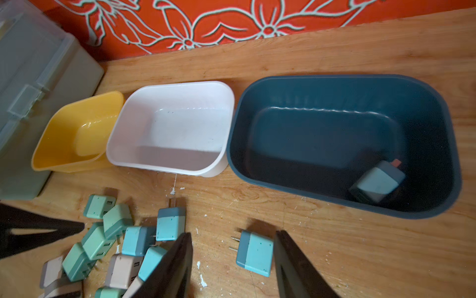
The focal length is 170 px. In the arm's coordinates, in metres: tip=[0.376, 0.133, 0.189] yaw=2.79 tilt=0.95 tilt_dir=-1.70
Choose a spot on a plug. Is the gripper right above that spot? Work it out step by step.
Plug: pixel (255, 247)
Going straight down, the gripper lands at: (266, 236)
Gap right in the picture ≈ -0.015 m
Gap up in the picture ≈ -0.012 m
Picture right, in the arm's axes = (cos(yaw), sin(yaw)) = (cos(2.79), sin(2.79)) = (-0.939, 0.344)
Picture up, in the arm's axes = (-sin(yaw), cos(yaw)) = (-0.344, -0.939)
Move = gap right × picture right + gap up × picture up = -0.015 × (-0.939, 0.344) + (-0.012) × (-0.344, -0.939) = (0.018, 0.006) m
Target = tip + move = (0.376, 0.133) + (0.018, 0.006) = (0.394, 0.139) m
Distance to move = √(0.018² + 0.006²) = 0.019 m
Lined up (within 0.02 m)? 0.019 < 0.02, so yes
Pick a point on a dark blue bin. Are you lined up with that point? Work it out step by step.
Dark blue bin: pixel (316, 128)
Going straight down, the gripper lands at: (266, 236)
Gap right in the picture ≈ 0.093 m
Gap up in the picture ≈ 0.151 m
Picture right, in the arm's axes = (cos(yaw), sin(yaw)) = (cos(2.79), sin(2.79)) = (-0.939, 0.344)
Picture up, in the arm's axes = (-sin(yaw), cos(yaw)) = (-0.344, -0.939)
Move = gap right × picture right + gap up × picture up = 0.093 × (-0.939, 0.344) + 0.151 × (-0.344, -0.939) = (-0.139, -0.110) m
Target = tip + move = (0.376, 0.133) + (-0.139, -0.110) = (0.237, 0.023) m
Distance to move = √((-0.139)² + (-0.110)²) = 0.177 m
Lined up (within 0.02 m)? 0.177 ≥ 0.02, so no
